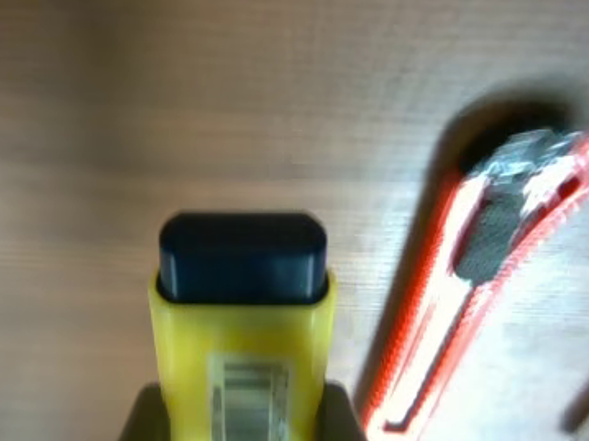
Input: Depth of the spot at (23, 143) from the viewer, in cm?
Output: The spot at (23, 143) is at a depth of 13.8 centimeters.
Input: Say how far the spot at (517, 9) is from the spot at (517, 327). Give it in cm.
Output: The actual distance between the spot at (517, 9) and the spot at (517, 327) is close to 10.7 centimeters.
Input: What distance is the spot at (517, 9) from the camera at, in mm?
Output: The camera sees the spot at (517, 9) at a depth of 125 millimeters.
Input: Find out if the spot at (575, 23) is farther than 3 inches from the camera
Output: Yes.
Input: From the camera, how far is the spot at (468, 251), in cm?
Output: The spot at (468, 251) is at a depth of 14.9 centimeters.
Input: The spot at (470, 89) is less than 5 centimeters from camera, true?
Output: No.
